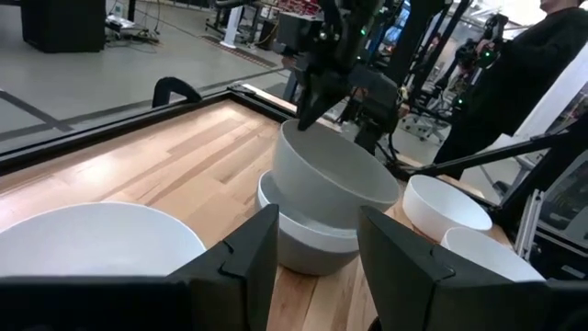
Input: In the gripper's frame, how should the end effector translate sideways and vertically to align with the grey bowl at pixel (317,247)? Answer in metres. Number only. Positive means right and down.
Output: (0.012, 0.132)
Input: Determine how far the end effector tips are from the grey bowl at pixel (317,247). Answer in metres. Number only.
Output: 0.216
